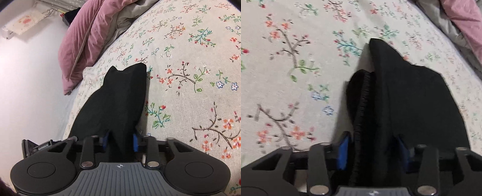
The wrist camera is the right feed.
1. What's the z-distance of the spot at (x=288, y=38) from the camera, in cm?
16.4 centimeters
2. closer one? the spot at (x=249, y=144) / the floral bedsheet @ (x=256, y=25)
the spot at (x=249, y=144)
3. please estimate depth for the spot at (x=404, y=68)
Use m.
0.237 meters
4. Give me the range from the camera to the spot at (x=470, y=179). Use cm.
5.9 centimeters
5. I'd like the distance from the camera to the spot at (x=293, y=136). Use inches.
5.1 inches
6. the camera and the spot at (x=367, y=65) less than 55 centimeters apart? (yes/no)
yes
